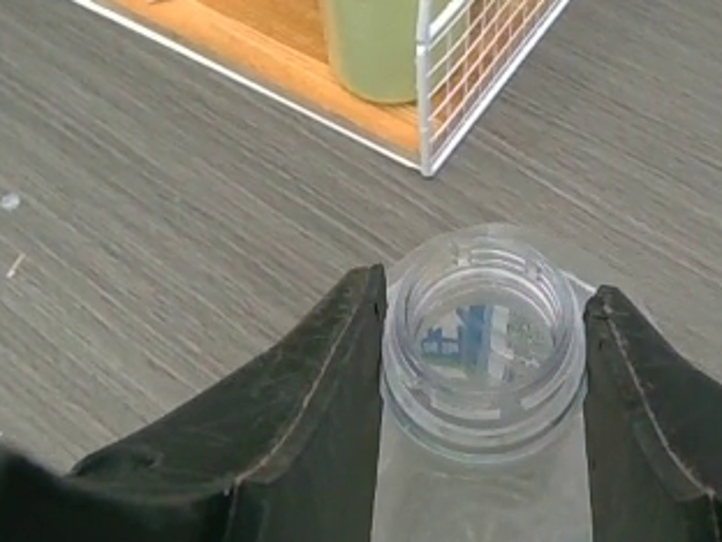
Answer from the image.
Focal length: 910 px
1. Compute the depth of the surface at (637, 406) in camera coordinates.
Somewhere near 9.1 cm.
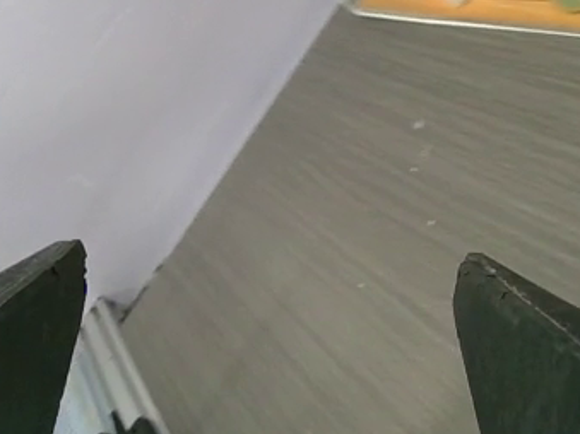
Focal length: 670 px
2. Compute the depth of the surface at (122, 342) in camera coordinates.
Somewhere near 73.4 cm.
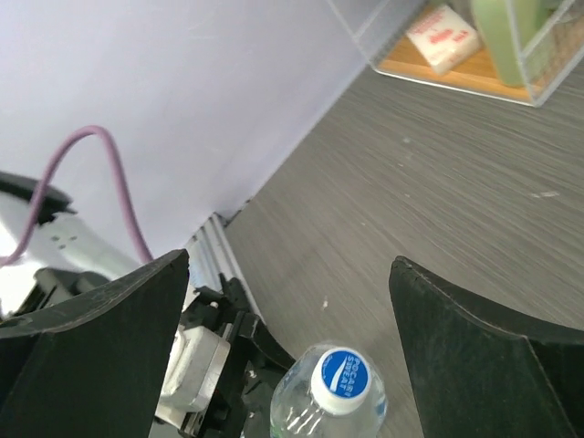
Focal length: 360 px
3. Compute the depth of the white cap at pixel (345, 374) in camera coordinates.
Somewhere near 18.6 cm.
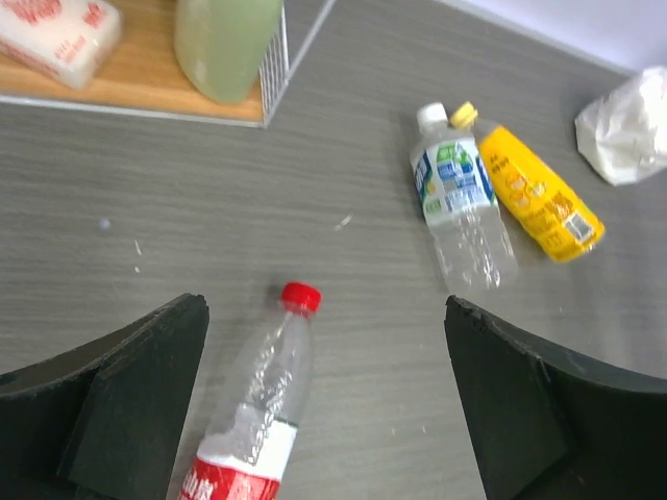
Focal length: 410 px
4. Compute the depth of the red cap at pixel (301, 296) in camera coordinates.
Somewhere near 33.0 cm.
